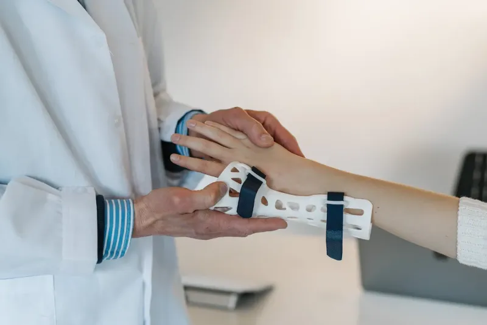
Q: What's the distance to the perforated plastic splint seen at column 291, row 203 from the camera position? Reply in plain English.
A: The perforated plastic splint seen at column 291, row 203 sits about 86.0 cm away.
